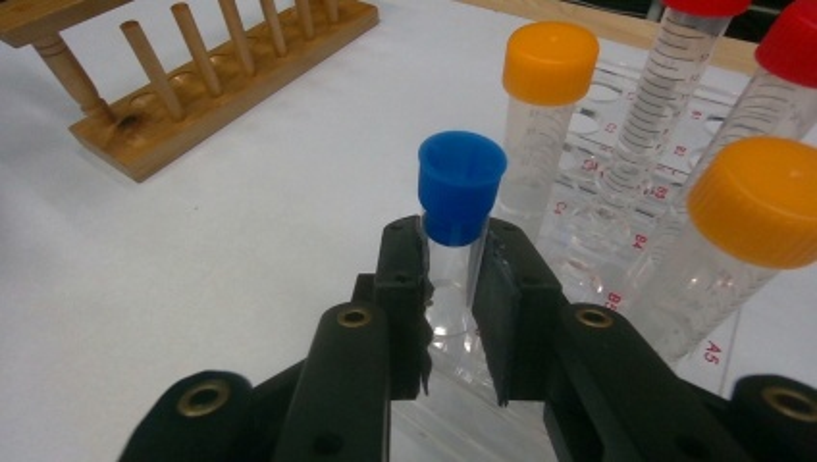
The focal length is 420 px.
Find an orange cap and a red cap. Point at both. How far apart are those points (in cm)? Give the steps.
Orange cap: pixel (552, 52), depth: about 9.2 cm
Red cap: pixel (787, 49), depth: about 8.8 cm
Gap in the image plane: about 4.8 cm
Depth gap = 9.2 - 8.8 = 0.4 cm
Distance = sqrt(gap in the image plane^2 + depth gap^2) = sqrt(4.8^2 + 0.4^2) = 4.8 cm
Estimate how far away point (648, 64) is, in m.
0.129
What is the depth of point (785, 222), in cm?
6.2
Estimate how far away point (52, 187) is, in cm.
25.1
